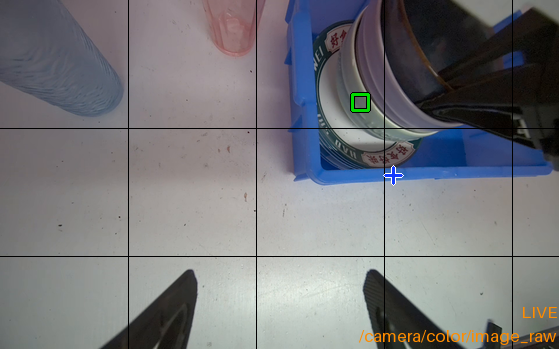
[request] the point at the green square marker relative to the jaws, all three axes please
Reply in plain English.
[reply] Relative to the gripper's fingertips, the point at the green square marker is positioned 8.6 centimeters to the right, 5.5 centimeters up and 15.2 centimeters forward.
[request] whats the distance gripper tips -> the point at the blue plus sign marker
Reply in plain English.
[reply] Distance from the fingertips to the point at the blue plus sign marker: 16.7 centimeters.
